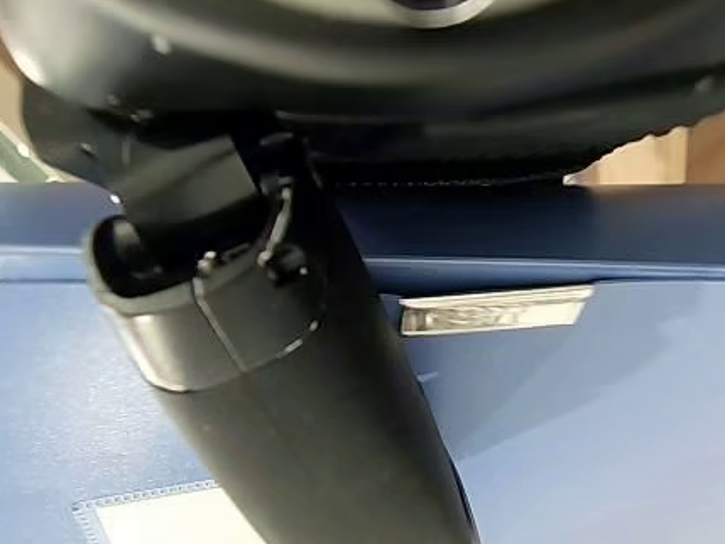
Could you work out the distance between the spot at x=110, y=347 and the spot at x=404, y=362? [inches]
2.1
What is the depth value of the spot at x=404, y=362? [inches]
2.8
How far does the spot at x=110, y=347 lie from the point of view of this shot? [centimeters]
8.9
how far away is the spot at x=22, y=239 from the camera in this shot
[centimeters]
7.6
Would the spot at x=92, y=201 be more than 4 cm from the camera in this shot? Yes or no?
yes
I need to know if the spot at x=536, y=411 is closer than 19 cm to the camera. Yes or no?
yes
